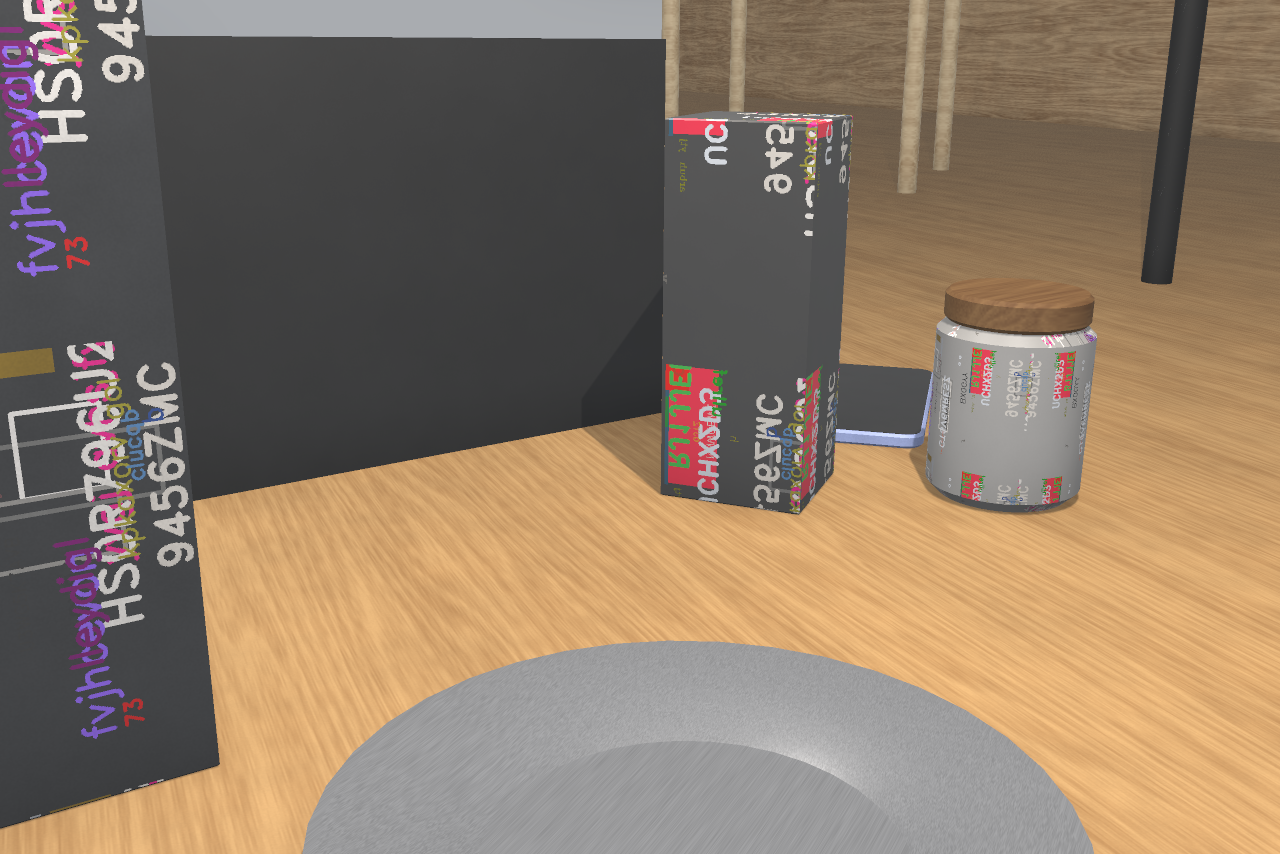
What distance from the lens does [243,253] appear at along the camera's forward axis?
61.4 cm

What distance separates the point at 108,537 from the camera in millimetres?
365

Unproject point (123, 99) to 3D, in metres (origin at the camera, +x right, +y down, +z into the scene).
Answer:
(-0.137, -0.087, 0.338)

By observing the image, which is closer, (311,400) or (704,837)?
(704,837)

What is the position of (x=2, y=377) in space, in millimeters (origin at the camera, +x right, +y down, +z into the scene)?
(-170, -13, 339)

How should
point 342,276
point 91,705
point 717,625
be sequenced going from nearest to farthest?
1. point 91,705
2. point 717,625
3. point 342,276

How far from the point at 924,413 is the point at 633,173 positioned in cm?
22.3

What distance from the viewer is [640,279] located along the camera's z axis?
750mm

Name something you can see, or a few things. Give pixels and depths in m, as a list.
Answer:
- phone (882, 405): 0.773 m

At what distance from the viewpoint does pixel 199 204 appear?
0.597 m

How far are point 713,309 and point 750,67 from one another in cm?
464.4

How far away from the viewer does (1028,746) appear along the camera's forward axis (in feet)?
1.365

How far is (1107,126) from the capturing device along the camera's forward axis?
11.093 ft

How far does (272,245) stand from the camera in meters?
0.621

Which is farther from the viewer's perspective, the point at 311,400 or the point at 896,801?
the point at 311,400

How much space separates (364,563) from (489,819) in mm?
211

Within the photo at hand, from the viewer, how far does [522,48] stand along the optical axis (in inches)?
26.41

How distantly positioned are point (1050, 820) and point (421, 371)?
0.429m
